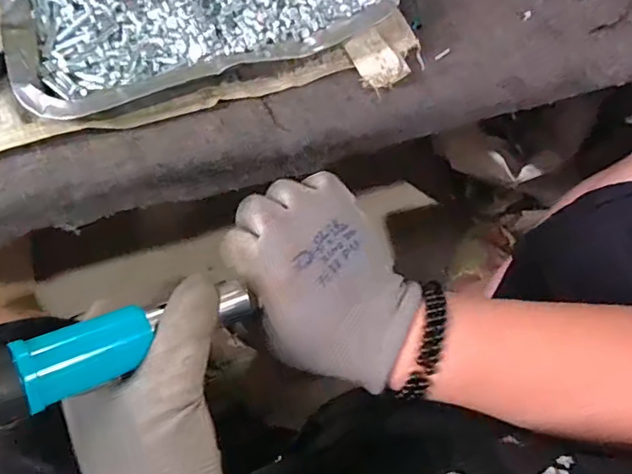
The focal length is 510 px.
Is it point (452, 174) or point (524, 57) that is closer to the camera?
point (524, 57)

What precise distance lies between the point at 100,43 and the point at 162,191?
4.02 inches

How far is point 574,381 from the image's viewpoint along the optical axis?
0.960ft

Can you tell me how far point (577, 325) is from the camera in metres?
0.308

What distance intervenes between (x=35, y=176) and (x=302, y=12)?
0.646 feet

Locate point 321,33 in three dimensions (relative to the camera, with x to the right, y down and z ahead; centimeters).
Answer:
(0.2, -13.2, 32.9)

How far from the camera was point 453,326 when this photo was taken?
0.308 m

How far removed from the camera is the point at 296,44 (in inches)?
12.81

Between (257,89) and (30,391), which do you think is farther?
(257,89)

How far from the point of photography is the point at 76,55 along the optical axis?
31.6 cm

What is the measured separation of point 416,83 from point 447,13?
0.216ft

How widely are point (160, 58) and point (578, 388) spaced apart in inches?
12.40

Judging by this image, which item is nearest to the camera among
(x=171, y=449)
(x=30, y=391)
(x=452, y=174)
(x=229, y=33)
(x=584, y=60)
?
(x=30, y=391)

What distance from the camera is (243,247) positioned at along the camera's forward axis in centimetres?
27.6

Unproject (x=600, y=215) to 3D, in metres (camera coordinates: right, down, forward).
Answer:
(0.250, -0.021, 0.471)

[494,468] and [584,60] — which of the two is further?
[584,60]

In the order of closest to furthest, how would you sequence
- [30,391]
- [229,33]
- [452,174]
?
[30,391]
[229,33]
[452,174]

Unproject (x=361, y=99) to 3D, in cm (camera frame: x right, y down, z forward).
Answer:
(2.8, -9.1, 33.7)

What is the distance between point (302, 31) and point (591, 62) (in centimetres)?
20.3

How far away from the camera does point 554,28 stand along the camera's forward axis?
1.187 ft

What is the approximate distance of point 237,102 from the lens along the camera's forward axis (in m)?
0.329

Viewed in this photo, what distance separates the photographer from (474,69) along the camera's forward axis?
0.352 m

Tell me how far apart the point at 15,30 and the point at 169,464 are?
28.1 cm
